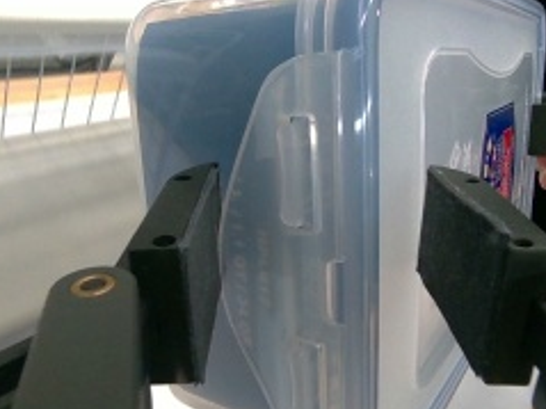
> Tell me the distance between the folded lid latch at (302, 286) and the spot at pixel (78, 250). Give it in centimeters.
Somewhere around 27.9 cm.
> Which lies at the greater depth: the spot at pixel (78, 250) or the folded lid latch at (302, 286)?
The spot at pixel (78, 250), it's more distant.
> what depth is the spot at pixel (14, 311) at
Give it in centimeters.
Roughly 30.3 cm.
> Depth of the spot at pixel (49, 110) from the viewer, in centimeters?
Somewhere near 44.3 cm.
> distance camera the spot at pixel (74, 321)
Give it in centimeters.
Somewhere near 6.7 cm.
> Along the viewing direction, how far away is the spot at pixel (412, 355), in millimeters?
The spot at pixel (412, 355) sits about 153 mm away.
